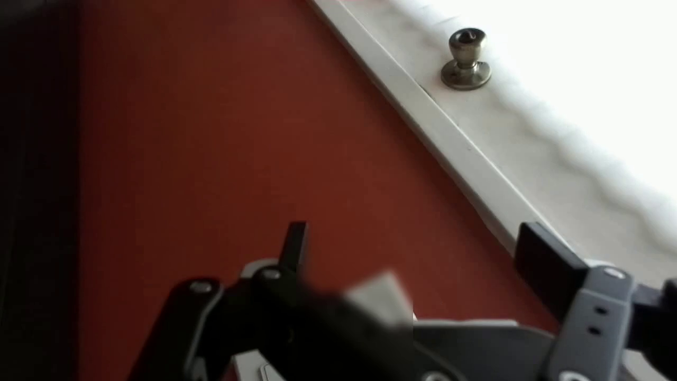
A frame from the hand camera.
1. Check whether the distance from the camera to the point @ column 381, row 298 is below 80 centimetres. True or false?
true
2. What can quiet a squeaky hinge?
A little oil
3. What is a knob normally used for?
A knob is normally gripped to pull or turn something open.
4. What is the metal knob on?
The metal knob is on a white surface next to the red area.
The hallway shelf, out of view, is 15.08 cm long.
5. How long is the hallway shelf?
The hallway shelf is 15.08 cm long.
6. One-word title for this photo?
Gripper
